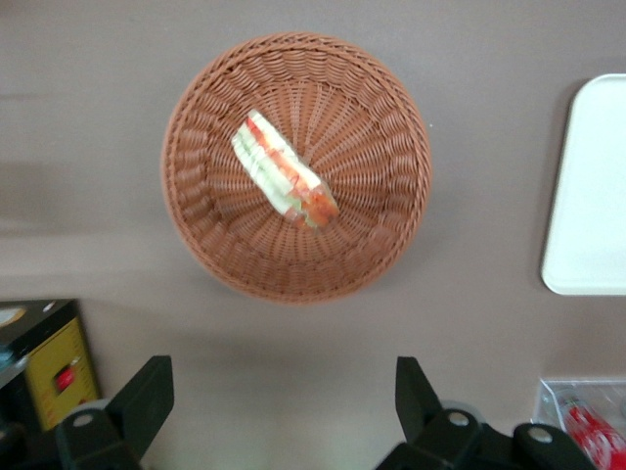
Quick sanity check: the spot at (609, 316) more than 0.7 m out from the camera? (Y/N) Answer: N
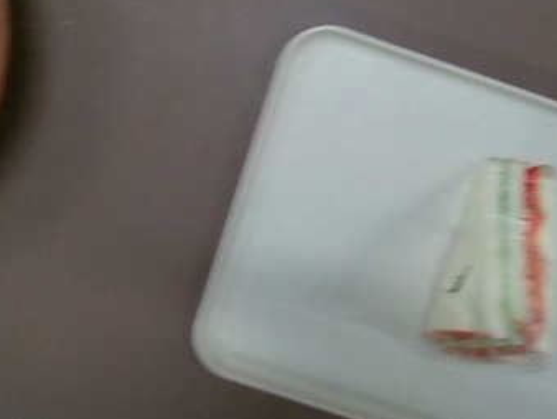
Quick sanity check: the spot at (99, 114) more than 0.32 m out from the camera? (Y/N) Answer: Y
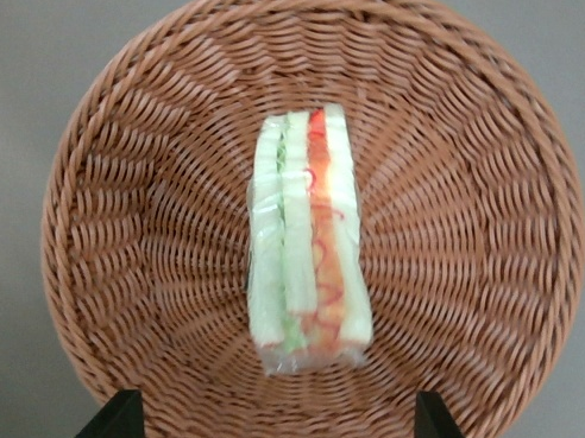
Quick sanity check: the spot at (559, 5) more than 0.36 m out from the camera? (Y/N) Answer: N
